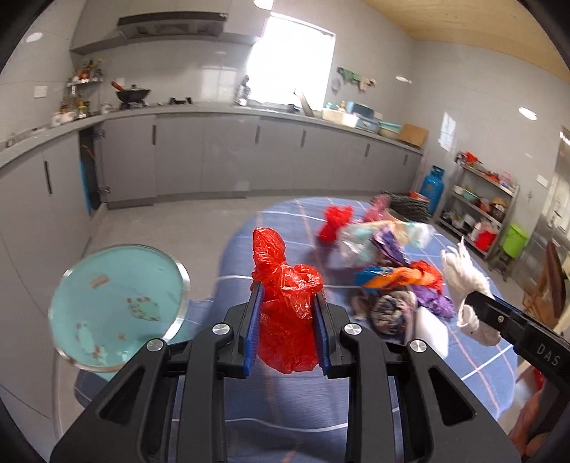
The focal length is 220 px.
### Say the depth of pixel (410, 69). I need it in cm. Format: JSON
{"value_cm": 236.0}

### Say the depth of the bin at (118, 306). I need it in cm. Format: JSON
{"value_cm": 29.4}

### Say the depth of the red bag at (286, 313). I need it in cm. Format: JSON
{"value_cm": 9.6}

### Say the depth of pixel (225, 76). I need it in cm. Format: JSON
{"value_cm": 168.0}

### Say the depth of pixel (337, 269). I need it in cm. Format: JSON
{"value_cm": 32.4}

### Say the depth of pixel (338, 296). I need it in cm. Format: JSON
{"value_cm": 27.4}

